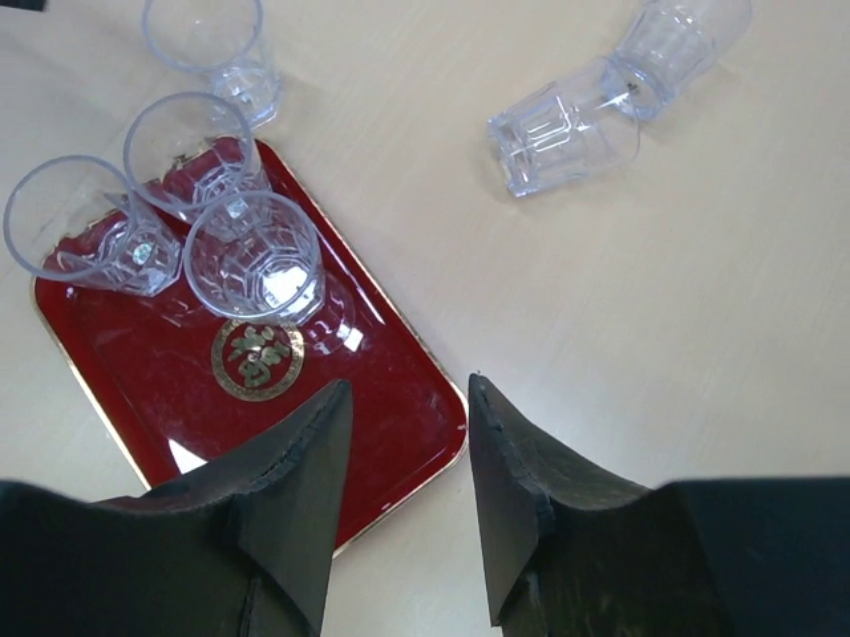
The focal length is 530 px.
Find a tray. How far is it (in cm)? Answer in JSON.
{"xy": [133, 348], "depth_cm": 30.9}
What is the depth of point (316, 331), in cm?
31.2
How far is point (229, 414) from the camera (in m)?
0.303
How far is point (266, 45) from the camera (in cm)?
35.0
